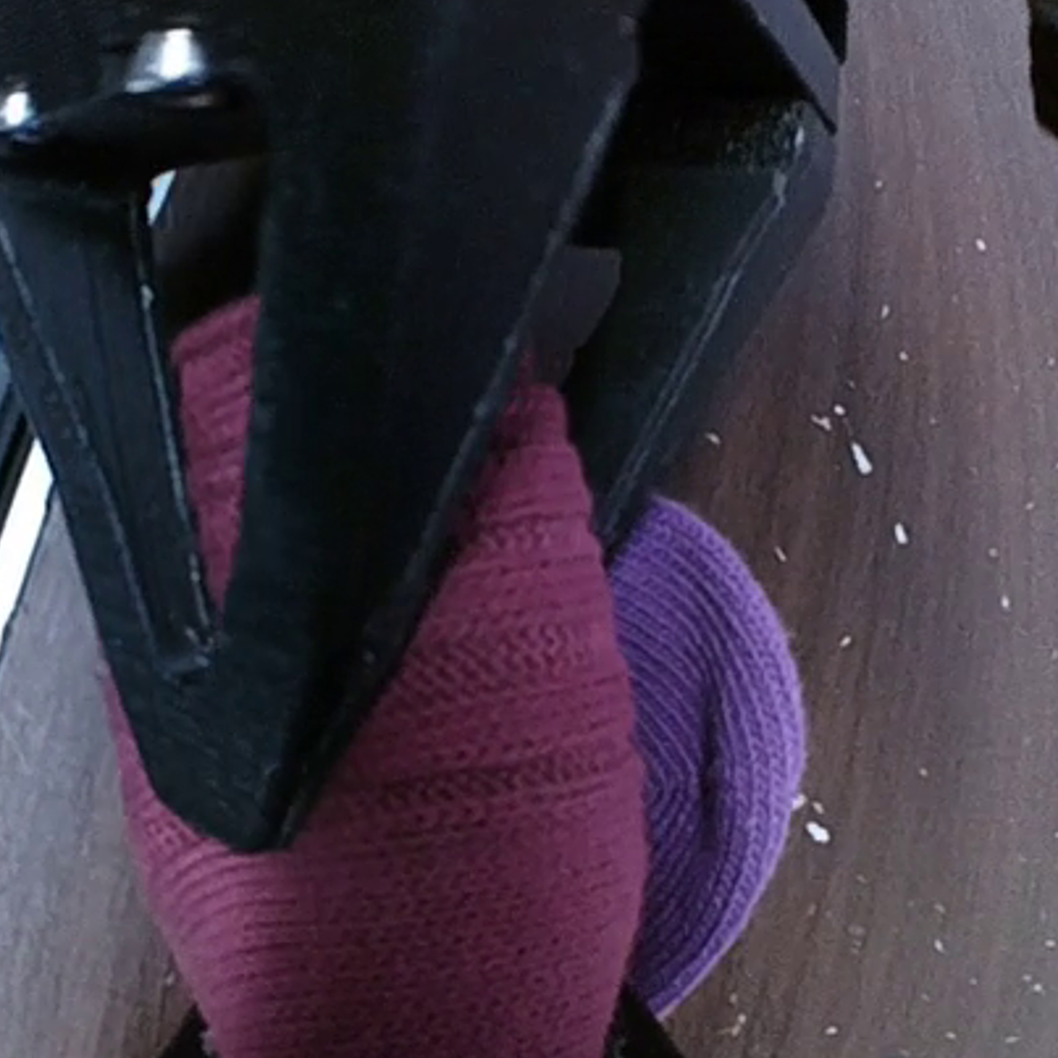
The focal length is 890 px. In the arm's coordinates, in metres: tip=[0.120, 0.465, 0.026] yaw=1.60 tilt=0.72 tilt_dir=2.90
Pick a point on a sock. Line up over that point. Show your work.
Sock: at (405, 980)
Going straight down, the gripper lands at: (417, 995)
Gap right in the picture ~ -0.008 m
Gap up in the picture ~ 0.010 m
Picture right, in the arm's axes = (cos(yaw), sin(yaw)) = (cos(1.60), sin(1.60)) = (-0.029, 1.000)
Picture up, in the arm's axes = (-sin(yaw), cos(yaw)) = (-1.000, -0.029)
Move = gap right * picture right + gap up * picture up = -0.008 * (-0.029, 1.000) + 0.010 * (-1.000, -0.029) = (-0.010, -0.008) m
Goal = tip + move = (0.120, 0.465) + (-0.010, -0.008) = (0.110, 0.457) m
Length of the move = sqrt((-0.010)**2 + (-0.008)**2) = 0.013 m
Lined up before moving (within 0.02 m)? 0.013 < 0.02, so yes
